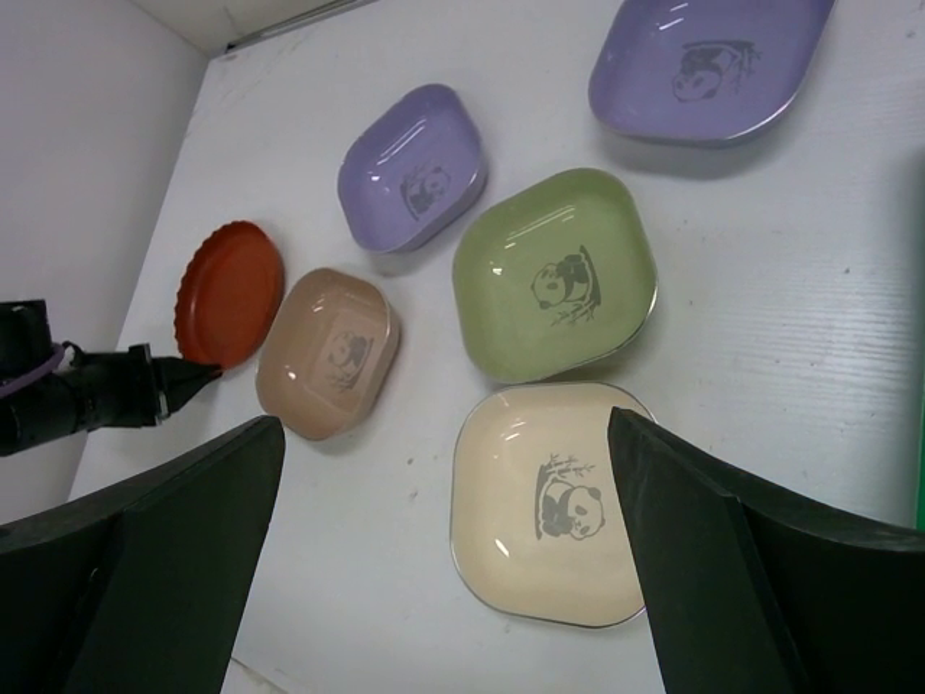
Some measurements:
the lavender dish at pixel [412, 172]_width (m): 0.141
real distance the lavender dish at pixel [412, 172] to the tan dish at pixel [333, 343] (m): 0.176
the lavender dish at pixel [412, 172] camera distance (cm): 53.6
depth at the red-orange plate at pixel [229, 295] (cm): 64.4
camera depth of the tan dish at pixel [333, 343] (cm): 53.4
